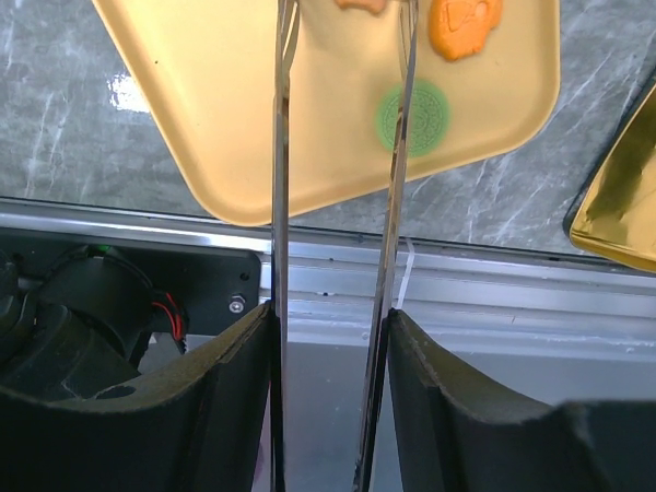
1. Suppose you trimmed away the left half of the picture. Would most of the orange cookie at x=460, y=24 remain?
Yes.
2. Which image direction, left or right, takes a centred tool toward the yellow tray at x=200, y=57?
Left.
